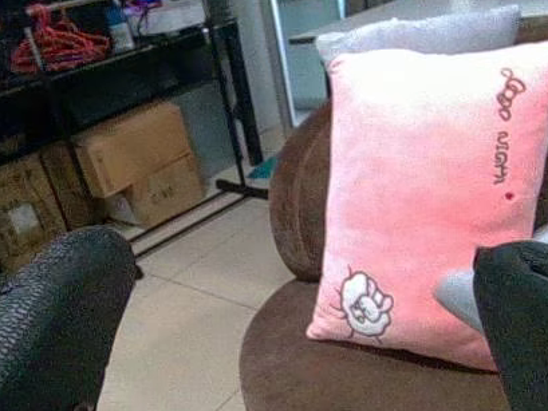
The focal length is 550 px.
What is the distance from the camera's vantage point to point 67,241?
0.084m

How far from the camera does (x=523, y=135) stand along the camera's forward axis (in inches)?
23.75

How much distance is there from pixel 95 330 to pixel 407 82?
24.49 inches

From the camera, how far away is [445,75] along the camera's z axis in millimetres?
636

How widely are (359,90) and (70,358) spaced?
648 millimetres

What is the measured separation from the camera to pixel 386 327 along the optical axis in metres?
0.668

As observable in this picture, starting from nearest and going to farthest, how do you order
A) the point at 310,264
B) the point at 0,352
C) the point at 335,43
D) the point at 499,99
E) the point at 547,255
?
the point at 0,352 → the point at 547,255 → the point at 499,99 → the point at 335,43 → the point at 310,264

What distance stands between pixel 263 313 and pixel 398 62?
1.498 ft

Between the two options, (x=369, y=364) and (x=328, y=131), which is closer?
(x=369, y=364)

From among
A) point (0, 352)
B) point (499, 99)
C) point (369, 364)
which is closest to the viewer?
point (0, 352)

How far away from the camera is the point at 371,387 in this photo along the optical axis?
0.662 meters

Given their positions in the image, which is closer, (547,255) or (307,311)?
(547,255)

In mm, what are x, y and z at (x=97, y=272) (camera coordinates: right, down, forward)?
(-27, 10, 83)

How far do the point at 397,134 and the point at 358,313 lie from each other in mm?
227

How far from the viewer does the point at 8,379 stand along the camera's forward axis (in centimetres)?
5.9

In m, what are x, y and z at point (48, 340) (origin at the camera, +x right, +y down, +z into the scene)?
(-0.028, 0.017, 0.066)

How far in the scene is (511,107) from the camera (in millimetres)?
604

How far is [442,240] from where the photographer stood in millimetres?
629

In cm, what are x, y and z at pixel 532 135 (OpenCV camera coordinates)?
(28.4, -7.6, 60.5)

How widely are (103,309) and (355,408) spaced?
0.615m

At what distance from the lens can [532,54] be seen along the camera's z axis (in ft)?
2.023

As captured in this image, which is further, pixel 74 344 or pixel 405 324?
pixel 405 324

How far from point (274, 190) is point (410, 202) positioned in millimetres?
334
